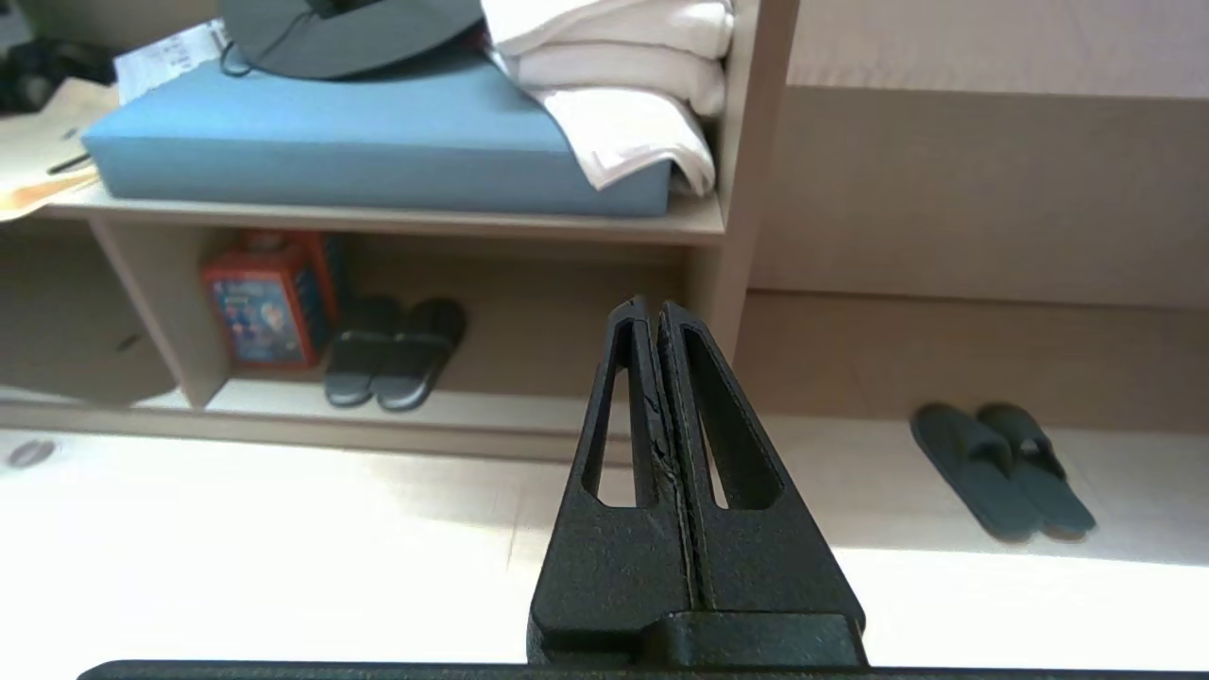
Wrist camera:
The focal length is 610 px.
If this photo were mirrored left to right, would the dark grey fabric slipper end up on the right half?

no

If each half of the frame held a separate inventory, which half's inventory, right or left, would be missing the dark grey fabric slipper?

left

